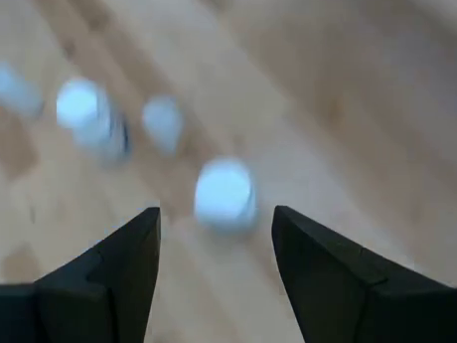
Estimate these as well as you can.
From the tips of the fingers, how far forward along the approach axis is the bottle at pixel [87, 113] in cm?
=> 17.6 centimeters
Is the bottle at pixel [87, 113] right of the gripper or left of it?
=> Left
